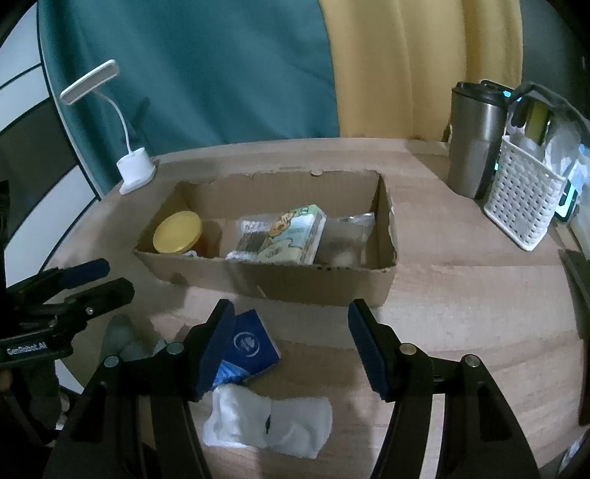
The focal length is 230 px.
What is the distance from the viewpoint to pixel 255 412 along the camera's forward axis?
0.404 feet

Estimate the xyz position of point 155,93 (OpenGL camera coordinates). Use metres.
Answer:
(-0.351, 0.371, -0.426)

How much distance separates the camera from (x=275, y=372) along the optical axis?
0.170 metres

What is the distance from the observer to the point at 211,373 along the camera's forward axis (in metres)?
0.072

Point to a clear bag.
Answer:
[347,240]

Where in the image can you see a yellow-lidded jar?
(177, 233)

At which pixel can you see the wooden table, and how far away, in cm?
(464, 296), 18.1 cm

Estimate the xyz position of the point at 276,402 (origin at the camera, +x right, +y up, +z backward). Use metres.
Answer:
(-0.012, -0.110, -0.130)

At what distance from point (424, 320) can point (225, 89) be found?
546 mm

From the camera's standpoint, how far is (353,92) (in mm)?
390

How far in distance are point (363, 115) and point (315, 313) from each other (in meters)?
0.414

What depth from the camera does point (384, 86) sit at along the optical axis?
36.0 cm

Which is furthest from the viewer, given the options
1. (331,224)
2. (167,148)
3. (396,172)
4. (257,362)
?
(167,148)

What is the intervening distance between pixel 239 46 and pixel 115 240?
1.475ft

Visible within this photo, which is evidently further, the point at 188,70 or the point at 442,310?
the point at 188,70

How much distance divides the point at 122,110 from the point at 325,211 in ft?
2.105

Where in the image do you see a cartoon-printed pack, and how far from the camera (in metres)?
[290, 236], 0.184 metres

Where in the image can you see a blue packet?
(251,345)

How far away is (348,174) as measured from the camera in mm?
233

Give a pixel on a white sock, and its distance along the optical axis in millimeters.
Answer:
(271,419), 120 millimeters

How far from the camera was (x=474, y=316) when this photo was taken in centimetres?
16.4

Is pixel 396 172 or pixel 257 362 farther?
pixel 396 172

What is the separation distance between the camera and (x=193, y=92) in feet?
1.422
